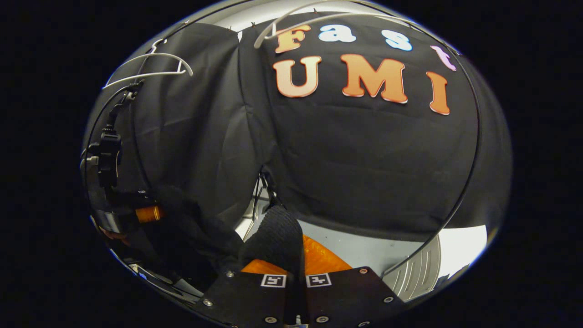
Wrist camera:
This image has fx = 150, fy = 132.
**Question:** 50 centimeters — is the point at (326, 212) closer than that to the camera?
**Answer:** Nope

**Question:** Which one is closer up, the point at (345, 269) or the knit near (278, 237)?
**Answer:** Pretty sure it's the point at (345, 269).

**Question:** How far does the knit near (278, 237) sit from the point at (243, 130)?
**Answer:** About 103.2 centimeters apart.

**Question:** Tell me the distance from the viewpoint to the point at (261, 137).
**Answer:** I'd say 109.7 centimeters.

